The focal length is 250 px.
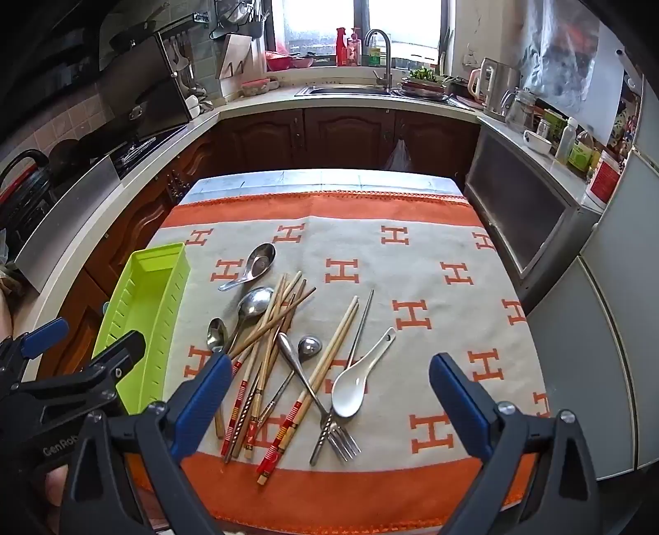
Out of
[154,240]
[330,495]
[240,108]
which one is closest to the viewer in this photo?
[330,495]

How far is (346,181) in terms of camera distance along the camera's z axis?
52.3 cm

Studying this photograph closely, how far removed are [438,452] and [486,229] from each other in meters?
0.88

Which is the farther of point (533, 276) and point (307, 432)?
point (533, 276)

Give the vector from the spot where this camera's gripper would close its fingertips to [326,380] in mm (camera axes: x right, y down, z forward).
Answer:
(-6, 68, 130)

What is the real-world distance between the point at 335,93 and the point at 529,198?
0.86m

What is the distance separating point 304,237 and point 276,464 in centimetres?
32.3

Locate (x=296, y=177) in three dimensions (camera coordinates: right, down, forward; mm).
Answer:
(-80, -244, 540)

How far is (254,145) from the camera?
92.1 cm

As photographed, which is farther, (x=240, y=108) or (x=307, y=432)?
(x=240, y=108)

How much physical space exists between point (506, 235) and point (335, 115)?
0.78 meters

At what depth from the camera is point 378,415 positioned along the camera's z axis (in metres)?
0.23

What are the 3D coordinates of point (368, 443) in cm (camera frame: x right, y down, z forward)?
(3.7, 16.1, 21.3)

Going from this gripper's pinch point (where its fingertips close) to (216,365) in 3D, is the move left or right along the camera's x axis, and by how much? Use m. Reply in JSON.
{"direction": "left", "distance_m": 0.053}

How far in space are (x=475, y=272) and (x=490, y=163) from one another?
71.8cm

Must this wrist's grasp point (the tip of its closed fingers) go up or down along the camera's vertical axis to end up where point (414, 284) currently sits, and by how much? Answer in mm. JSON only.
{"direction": "up", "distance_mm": 35}

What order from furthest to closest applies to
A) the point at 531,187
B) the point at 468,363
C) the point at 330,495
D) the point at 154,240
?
the point at 531,187 > the point at 154,240 > the point at 468,363 > the point at 330,495

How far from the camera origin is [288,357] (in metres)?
0.27

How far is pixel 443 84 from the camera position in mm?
863

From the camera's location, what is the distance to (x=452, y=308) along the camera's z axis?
0.31m

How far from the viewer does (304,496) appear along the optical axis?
0.581ft

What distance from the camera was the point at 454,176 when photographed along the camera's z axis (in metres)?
0.98

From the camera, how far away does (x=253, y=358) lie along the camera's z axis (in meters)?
0.27

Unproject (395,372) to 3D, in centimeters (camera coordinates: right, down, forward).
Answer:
(7.2, 9.9, 26.2)

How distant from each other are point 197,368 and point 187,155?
2.409 feet

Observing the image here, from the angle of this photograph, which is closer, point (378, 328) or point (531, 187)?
point (378, 328)

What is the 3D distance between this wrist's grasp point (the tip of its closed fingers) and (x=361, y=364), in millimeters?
147
